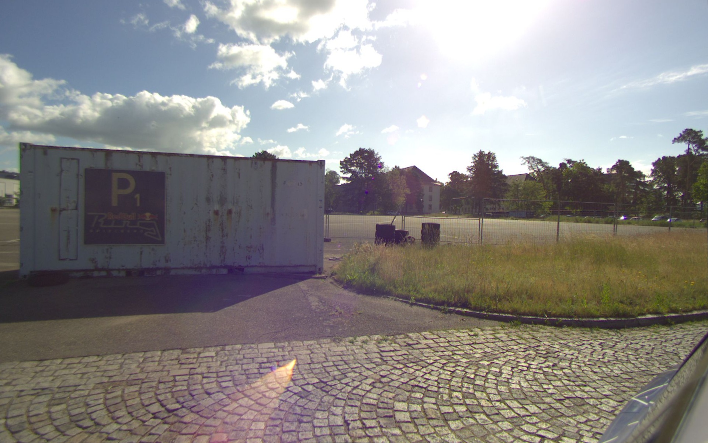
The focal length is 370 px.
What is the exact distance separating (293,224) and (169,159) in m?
2.96

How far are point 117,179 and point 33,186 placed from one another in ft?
4.84

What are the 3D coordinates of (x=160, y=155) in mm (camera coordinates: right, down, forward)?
(-4025, -1255, 7805)

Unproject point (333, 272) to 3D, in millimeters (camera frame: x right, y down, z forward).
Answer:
(-359, 1264, 8617)

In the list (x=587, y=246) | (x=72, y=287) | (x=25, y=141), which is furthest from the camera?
(x=587, y=246)

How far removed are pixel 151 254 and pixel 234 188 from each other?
2.19 meters

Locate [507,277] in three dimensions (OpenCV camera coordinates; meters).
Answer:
(2.99, 1.09, 6.90)

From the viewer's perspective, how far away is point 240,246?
8273 millimetres

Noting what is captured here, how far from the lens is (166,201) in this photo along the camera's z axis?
7.82m

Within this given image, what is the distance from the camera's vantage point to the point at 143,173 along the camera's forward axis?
7.67m

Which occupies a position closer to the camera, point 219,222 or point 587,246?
point 219,222

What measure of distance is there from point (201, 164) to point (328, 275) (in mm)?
3678

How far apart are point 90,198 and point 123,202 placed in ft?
1.95

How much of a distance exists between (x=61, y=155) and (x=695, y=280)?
1279 centimetres

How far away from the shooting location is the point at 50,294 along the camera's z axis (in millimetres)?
5983

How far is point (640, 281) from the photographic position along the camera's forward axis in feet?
22.3

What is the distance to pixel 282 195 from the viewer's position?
8.50 meters

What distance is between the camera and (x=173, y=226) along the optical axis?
7.92 metres

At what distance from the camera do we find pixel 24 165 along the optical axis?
7.11 metres

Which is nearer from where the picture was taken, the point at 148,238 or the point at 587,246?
the point at 148,238

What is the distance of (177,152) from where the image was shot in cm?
786

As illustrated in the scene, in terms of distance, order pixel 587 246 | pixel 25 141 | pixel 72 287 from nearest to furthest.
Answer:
pixel 72 287
pixel 25 141
pixel 587 246

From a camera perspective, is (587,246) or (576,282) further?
(587,246)
